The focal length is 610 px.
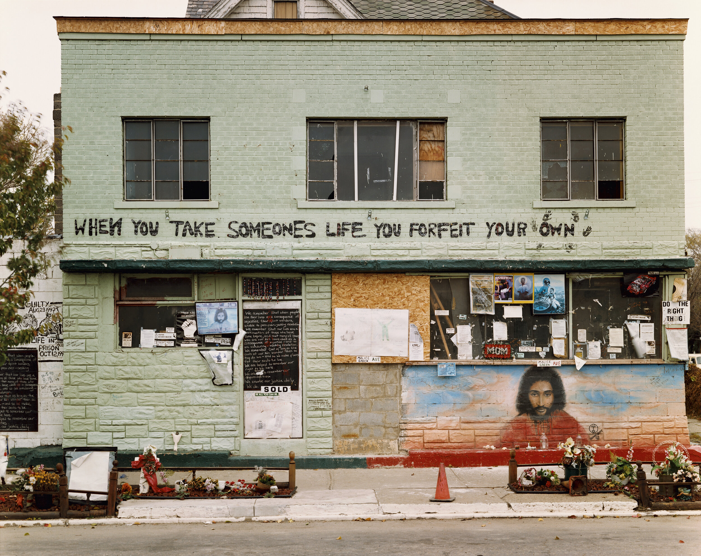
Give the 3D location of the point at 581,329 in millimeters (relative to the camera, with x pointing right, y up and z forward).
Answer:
(4383, -969, 11570)

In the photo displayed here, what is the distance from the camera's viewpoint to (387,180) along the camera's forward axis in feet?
38.1

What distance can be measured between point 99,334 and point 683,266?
35.4ft

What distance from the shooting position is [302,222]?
11.3m

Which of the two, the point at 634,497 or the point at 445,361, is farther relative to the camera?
the point at 445,361

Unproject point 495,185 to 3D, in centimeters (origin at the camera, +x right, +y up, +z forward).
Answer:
(271, 173, 1147)

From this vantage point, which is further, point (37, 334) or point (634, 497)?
point (37, 334)

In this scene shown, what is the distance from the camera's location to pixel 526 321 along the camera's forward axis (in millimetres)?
11547

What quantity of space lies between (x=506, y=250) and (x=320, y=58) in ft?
16.3

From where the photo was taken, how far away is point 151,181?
11438 mm

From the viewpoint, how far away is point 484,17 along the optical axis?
14.0m

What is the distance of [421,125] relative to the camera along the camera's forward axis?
458 inches

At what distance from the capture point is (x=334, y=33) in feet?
37.2

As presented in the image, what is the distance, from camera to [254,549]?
7.32 metres

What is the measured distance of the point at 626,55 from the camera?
11531mm

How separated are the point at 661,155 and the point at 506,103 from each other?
309 centimetres

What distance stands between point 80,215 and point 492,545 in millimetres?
8847

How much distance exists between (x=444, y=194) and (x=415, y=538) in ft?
20.6

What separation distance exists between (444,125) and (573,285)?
3.89 m

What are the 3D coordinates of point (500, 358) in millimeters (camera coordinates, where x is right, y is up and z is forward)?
(2806, -1502, 11461)
